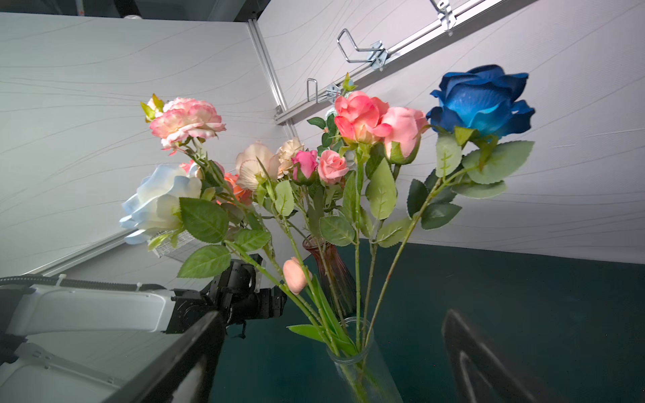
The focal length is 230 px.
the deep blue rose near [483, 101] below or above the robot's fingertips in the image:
Above
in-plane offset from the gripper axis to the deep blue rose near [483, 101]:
Right 12.0 cm and up 7.2 cm
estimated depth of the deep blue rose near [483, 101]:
17.5 cm
